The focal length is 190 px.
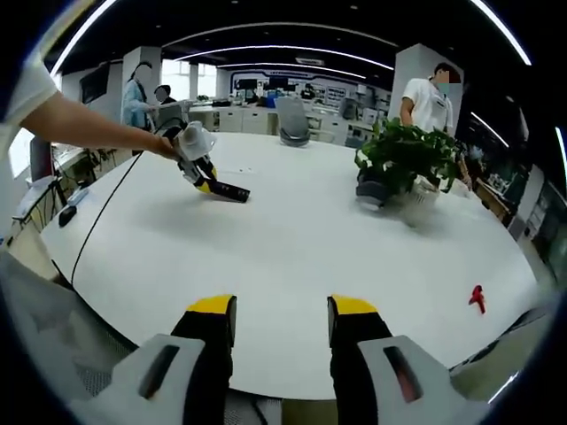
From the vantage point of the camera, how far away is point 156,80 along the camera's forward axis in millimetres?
2718

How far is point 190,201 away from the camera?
46.4cm

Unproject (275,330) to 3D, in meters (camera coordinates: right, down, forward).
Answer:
(-0.010, 0.167, 0.230)

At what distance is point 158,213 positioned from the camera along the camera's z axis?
409 mm

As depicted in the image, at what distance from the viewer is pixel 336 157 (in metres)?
0.878

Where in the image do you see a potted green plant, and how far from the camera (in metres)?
(403, 159), 0.457 metres

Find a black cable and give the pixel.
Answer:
(99, 215)

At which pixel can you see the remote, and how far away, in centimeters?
(232, 191), 47.1 centimeters

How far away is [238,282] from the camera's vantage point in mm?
291

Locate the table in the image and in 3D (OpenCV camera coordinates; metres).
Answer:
(292, 239), at (0.023, 0.055, 0.389)

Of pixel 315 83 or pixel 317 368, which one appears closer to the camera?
pixel 317 368

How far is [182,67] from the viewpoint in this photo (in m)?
3.432

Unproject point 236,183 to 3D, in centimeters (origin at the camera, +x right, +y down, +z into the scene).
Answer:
(-13.8, -9.1, 56.1)

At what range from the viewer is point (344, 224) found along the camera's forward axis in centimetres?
44.4

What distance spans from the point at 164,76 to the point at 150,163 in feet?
15.578

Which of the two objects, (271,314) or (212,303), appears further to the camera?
(271,314)

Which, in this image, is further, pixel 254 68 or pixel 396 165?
pixel 254 68

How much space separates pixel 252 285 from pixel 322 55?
216.17 inches

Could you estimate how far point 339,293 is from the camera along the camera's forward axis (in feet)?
0.947

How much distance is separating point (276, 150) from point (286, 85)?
4809mm

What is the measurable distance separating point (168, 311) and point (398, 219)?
603 mm
